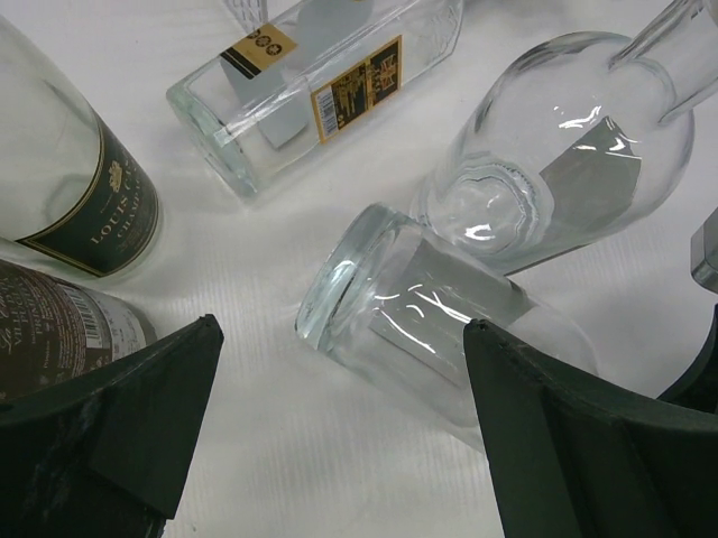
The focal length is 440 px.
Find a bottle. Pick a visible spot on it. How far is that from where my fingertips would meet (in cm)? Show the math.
Where the fingertips would meet: pixel (342, 329), depth ≈ 14.9 cm
Bottle: pixel (577, 142), depth ≈ 18.3 cm
Forward = object depth - fingertip depth = 18.3 - 14.9 = 3.4 cm
Right of the fingertips ≈ 9.7 cm
Down from the fingertips ≈ -7.4 cm
Distance = sqrt(forward^2 + right^2 + down^2) = sqrt(3.4^2 + 9.7^2 + (-7.4)^2) = 12.7 cm
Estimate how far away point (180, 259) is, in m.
0.288
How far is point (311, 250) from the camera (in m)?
0.302
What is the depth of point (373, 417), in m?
0.286
